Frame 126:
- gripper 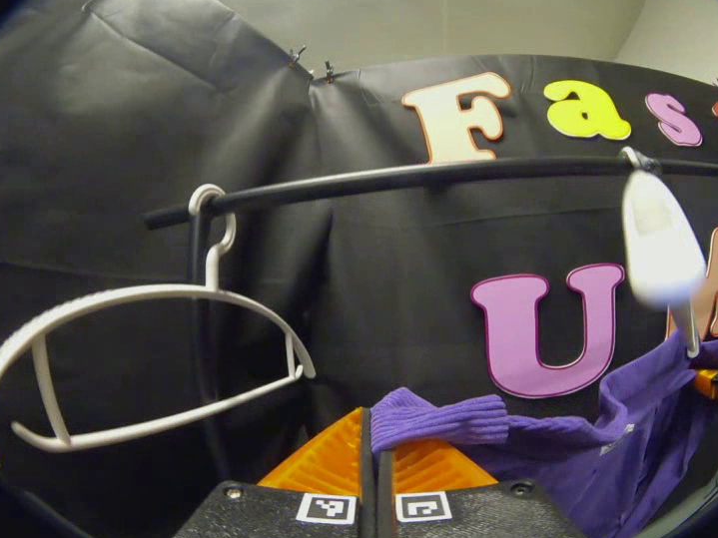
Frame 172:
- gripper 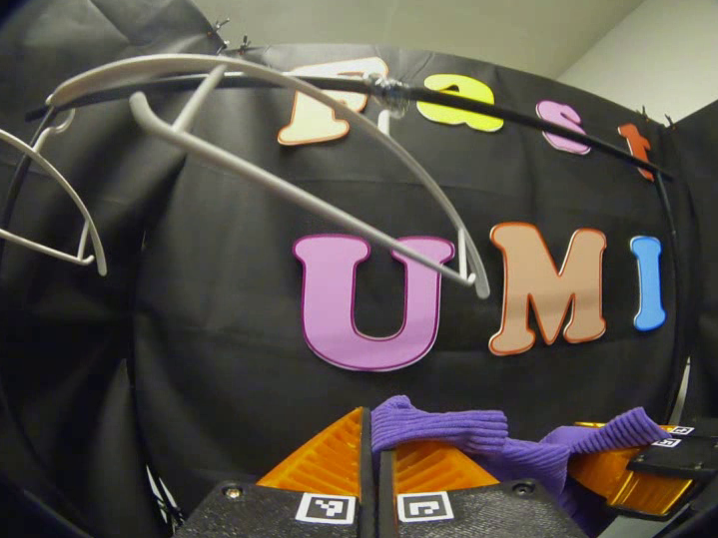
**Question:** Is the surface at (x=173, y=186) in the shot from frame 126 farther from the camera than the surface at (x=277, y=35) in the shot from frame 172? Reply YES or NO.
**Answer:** NO

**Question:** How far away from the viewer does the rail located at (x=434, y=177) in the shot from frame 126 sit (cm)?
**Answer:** around 20.0 centimetres

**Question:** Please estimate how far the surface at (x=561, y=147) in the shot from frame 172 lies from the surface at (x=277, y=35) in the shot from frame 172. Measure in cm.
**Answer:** around 182.5 centimetres

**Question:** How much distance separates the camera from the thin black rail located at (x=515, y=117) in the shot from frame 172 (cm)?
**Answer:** around 25.6 centimetres

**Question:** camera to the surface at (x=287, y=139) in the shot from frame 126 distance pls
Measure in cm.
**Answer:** around 60.2 centimetres

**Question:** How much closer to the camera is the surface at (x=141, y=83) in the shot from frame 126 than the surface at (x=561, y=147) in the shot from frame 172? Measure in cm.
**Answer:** 35.3 centimetres

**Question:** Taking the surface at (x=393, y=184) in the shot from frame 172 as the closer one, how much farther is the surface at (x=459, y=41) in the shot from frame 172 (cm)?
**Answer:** around 80.6 centimetres

